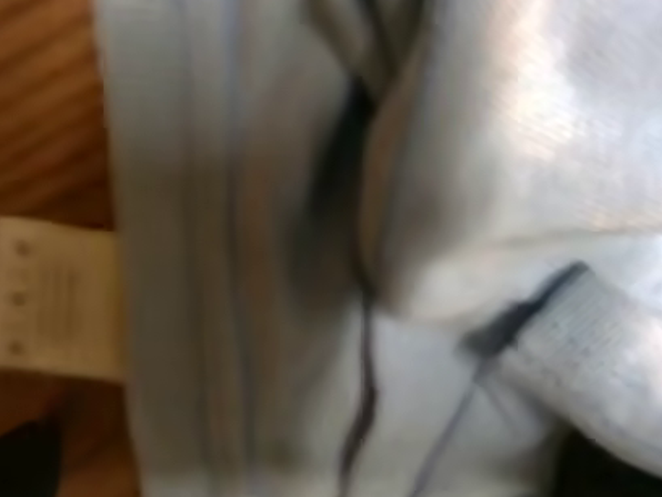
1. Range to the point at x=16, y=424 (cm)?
9.3
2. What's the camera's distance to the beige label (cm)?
8.8
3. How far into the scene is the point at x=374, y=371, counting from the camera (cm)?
9.4
